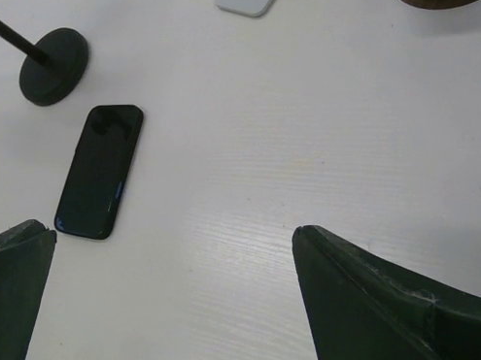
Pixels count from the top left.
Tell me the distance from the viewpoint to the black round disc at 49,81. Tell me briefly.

I'd say 0.539 metres.

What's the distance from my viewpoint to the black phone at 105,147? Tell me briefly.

About 0.460 metres from the camera.

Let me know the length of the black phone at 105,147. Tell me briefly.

My estimate is 0.150 metres.

